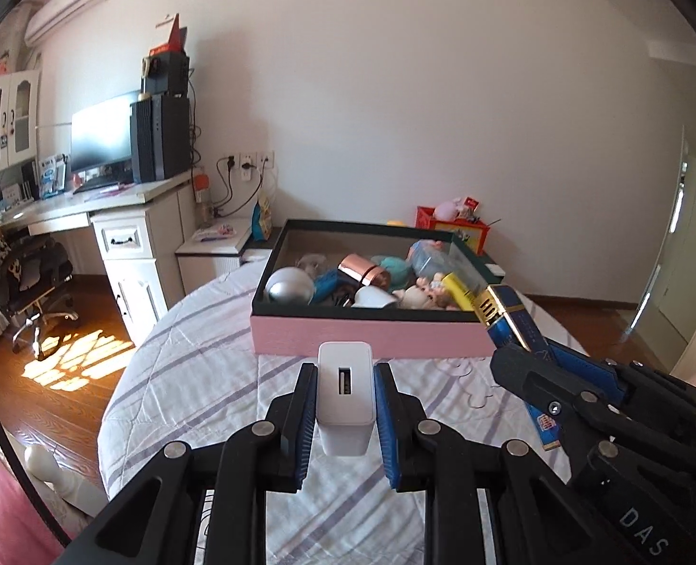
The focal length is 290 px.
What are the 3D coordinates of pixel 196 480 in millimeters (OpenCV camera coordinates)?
(-41, 54, 59)

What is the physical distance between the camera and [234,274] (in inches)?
15.60

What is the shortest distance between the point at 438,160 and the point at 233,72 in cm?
110.9

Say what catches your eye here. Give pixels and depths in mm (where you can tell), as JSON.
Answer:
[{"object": "white desk", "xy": [125, 207], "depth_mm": 823}, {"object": "monitor", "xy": [104, 135]}, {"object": "wooden floor", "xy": [77, 363]}]

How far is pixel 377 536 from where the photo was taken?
0.431 ft

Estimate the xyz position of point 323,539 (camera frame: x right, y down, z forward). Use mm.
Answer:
(-14, 157, 128)

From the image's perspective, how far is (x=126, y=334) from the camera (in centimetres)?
118.4

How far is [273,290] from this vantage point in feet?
0.884

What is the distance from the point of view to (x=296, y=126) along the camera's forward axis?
4.036 ft

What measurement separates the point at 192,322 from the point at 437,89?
4.797 ft

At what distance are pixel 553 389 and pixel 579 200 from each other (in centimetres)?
210.4

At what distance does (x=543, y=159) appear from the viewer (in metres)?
1.337

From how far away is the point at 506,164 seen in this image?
1359mm

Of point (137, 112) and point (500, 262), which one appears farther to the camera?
point (500, 262)

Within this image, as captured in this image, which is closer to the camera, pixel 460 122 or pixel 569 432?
pixel 569 432

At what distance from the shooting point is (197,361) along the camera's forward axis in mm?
247

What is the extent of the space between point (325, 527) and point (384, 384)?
12.5 cm

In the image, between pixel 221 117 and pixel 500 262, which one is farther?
pixel 500 262
